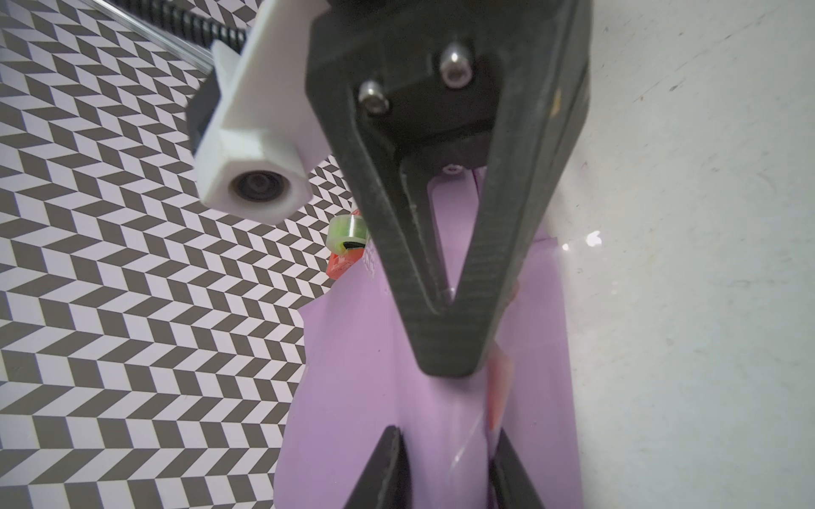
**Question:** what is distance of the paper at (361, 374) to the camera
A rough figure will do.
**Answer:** About 16 centimetres

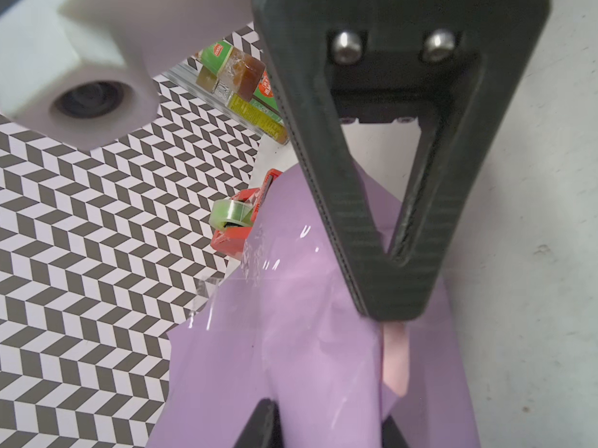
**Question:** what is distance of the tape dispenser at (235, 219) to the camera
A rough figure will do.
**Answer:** About 32 centimetres

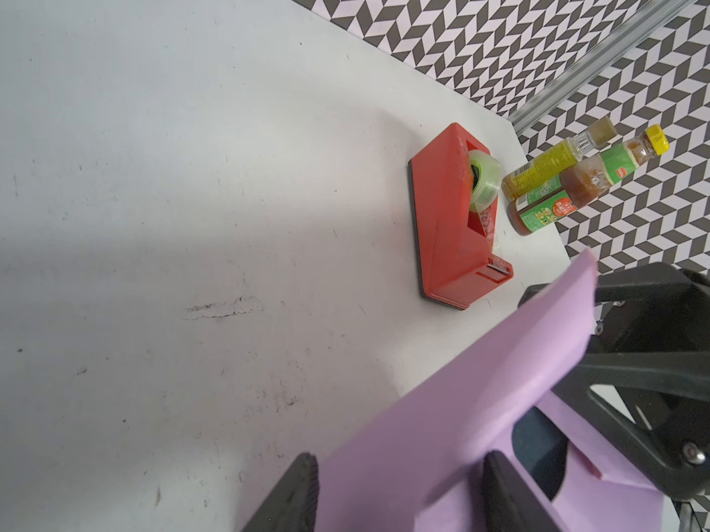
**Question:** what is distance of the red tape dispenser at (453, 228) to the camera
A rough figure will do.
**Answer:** About 30 centimetres

